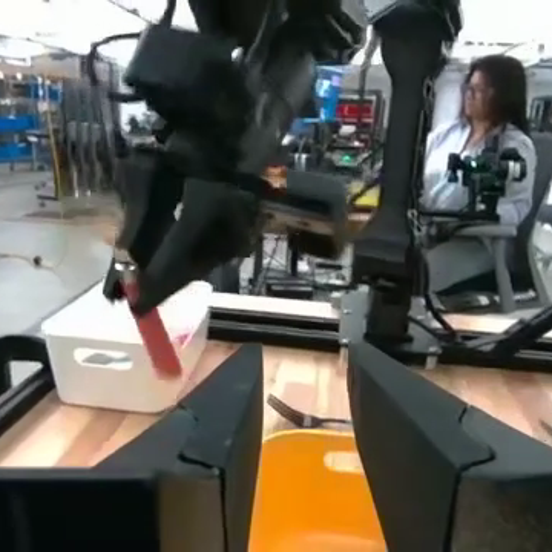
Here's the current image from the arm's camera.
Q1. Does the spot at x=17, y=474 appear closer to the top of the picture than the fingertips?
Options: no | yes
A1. no

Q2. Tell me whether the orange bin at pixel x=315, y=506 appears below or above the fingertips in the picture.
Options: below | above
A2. below

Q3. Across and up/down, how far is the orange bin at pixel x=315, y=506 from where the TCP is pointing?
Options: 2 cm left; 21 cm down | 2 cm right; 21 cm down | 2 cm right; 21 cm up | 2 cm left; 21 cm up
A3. 2 cm right; 21 cm down

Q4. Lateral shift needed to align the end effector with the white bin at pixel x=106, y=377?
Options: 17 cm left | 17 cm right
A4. 17 cm left

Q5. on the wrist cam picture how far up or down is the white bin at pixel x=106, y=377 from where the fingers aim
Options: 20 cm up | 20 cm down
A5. 20 cm down

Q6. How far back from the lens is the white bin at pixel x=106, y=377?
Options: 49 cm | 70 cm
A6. 49 cm

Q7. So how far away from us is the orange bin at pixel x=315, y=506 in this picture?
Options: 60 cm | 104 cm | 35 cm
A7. 35 cm

